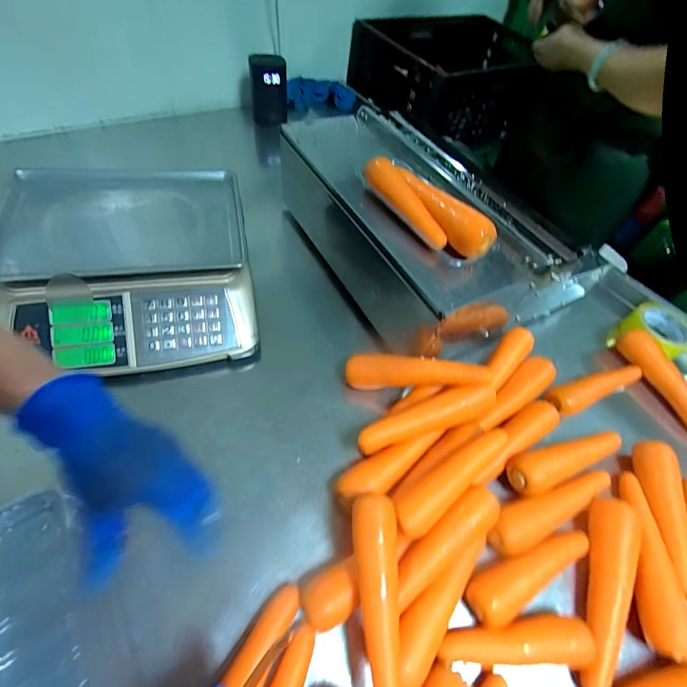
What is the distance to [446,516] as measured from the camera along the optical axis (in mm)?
393

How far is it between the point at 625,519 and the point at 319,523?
1.209 ft

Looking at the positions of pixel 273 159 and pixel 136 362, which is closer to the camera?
pixel 136 362

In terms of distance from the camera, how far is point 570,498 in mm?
456

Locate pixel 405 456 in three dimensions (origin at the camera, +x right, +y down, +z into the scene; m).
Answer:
(0.078, 0.143, 0.449)

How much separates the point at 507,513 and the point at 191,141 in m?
1.115

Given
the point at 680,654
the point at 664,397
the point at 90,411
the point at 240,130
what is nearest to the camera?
the point at 90,411

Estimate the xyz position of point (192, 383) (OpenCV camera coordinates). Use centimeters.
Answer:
(-23.0, 6.0, 52.9)

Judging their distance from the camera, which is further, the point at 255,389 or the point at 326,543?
the point at 255,389

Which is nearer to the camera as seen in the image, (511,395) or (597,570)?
(597,570)

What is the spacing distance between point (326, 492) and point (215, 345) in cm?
25.8

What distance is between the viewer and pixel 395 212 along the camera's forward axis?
500 millimetres

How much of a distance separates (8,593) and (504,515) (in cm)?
50.6

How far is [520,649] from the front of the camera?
36.5 cm

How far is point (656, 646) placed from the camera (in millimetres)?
385

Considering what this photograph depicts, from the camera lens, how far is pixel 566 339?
26.75 inches

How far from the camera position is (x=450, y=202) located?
1.600 ft

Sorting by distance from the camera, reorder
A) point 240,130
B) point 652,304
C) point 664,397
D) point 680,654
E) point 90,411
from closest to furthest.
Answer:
1. point 90,411
2. point 680,654
3. point 664,397
4. point 652,304
5. point 240,130

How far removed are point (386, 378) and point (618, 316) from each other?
0.525m

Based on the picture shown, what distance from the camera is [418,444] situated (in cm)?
46.3

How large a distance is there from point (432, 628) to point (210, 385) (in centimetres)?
40.6

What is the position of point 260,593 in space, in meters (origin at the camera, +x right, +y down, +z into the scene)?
(-0.091, 0.271, 0.385)

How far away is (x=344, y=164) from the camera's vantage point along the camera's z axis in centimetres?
103.1
